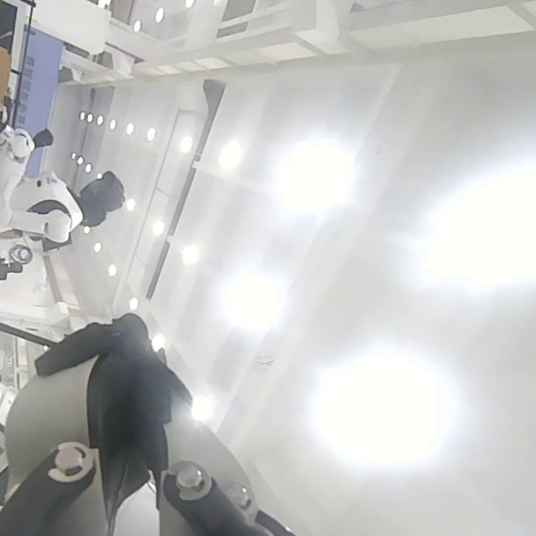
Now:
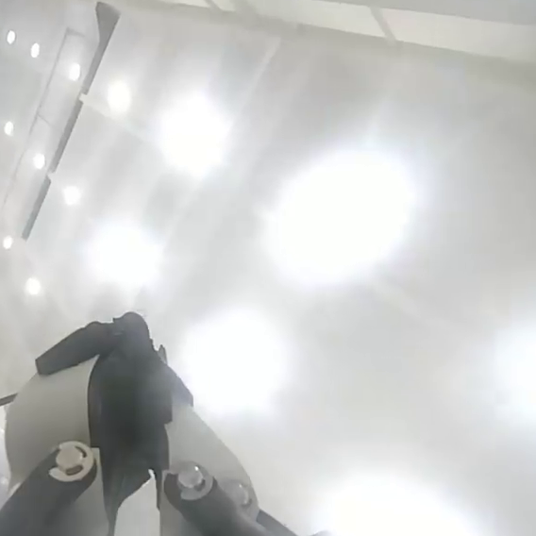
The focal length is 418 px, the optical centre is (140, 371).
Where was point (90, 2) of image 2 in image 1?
[198, 82]
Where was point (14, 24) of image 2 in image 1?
[132, 117]
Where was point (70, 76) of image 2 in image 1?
[183, 149]
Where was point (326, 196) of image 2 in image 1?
[479, 212]
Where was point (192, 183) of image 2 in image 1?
[313, 223]
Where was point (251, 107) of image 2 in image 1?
[373, 137]
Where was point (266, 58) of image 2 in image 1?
[385, 86]
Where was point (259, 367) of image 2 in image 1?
[415, 410]
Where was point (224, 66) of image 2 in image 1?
[337, 105]
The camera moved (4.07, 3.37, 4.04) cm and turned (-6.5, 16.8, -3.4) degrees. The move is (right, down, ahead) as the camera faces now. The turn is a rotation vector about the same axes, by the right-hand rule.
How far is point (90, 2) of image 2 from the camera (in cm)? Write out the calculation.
In image 1: (198, 82)
Lens distortion: small
Without the rotation = (198, 82) rotated by (6.5, -16.8, 3.4) degrees = (94, 8)
Parallax in y = 8 - 2 = 6 px, too small to triangulate
Depth by eye ≈ 575.8 cm
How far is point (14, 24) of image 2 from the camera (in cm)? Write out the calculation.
In image 1: (132, 117)
Lens distortion: small
Without the rotation = (132, 117) rotated by (6.5, -16.8, 3.4) degrees = (18, 28)
Parallax in x = 18 - 14 = 4 px, too small to triangulate
Depth by eye ≈ 664.4 cm
